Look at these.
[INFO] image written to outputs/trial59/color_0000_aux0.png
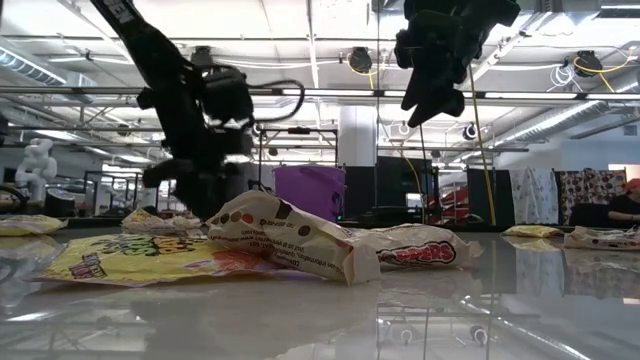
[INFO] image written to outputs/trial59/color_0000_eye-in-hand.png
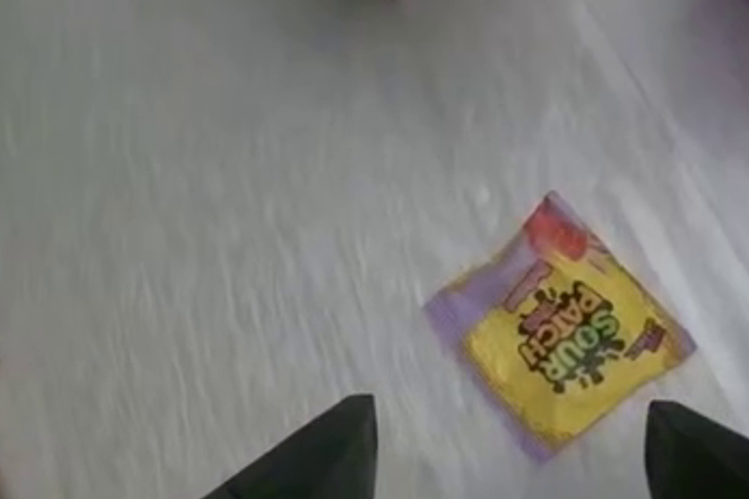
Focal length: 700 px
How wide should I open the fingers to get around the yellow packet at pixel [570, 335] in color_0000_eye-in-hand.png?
~7 cm.
